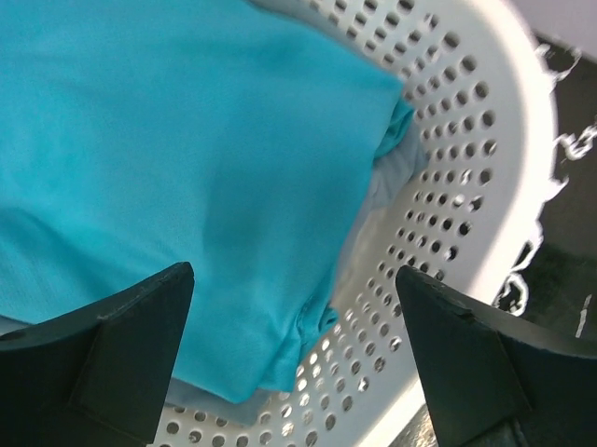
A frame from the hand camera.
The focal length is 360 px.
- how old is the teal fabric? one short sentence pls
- Can't tell its age from a photo.
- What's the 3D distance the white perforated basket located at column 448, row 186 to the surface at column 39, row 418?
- 16.6 centimeters.
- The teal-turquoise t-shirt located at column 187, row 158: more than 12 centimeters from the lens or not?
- Yep.
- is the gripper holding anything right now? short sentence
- No, the jaws are open with nothing held between them.
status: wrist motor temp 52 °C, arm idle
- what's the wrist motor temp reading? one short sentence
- The wrist motor is at 52 °C.
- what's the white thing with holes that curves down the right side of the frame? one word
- Basket
